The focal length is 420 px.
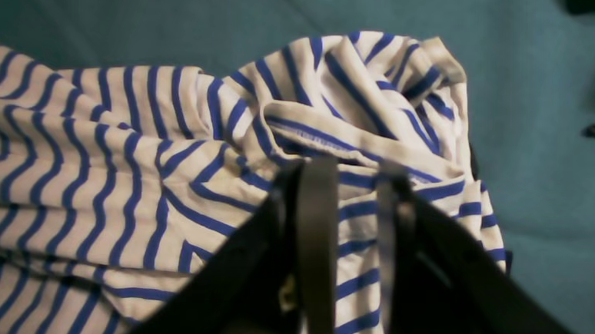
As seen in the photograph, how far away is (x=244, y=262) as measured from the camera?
0.259 feet

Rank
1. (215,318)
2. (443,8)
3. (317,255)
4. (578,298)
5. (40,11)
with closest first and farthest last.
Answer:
(215,318), (317,255), (578,298), (443,8), (40,11)

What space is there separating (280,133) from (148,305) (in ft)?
0.403

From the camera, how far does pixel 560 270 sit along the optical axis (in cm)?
20.3

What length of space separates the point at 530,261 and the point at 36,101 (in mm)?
303

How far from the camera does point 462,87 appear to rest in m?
0.220

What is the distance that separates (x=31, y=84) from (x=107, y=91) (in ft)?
0.163

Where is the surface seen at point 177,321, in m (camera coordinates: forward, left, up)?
(0.065, 0.018, -0.024)

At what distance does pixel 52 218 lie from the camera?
10.30 inches

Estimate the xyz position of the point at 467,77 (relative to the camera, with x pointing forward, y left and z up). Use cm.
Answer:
(23.5, -9.7, 5.1)

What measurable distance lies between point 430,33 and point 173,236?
18.4 centimetres

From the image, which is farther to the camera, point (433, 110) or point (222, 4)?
point (222, 4)

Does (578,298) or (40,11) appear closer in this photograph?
(578,298)

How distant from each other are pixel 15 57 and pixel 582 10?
34.2cm

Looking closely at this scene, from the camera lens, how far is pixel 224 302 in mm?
68

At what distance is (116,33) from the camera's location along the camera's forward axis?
299 millimetres

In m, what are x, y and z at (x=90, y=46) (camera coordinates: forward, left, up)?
(0.301, 0.132, 0.077)

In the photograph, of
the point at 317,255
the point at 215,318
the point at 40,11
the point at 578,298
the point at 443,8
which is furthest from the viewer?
the point at 40,11

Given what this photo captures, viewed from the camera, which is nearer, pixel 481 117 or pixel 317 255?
pixel 317 255

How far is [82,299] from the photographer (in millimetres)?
261

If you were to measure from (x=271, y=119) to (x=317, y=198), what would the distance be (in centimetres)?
12.1

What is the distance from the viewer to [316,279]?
9.2cm

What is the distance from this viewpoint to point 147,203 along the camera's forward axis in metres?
0.245
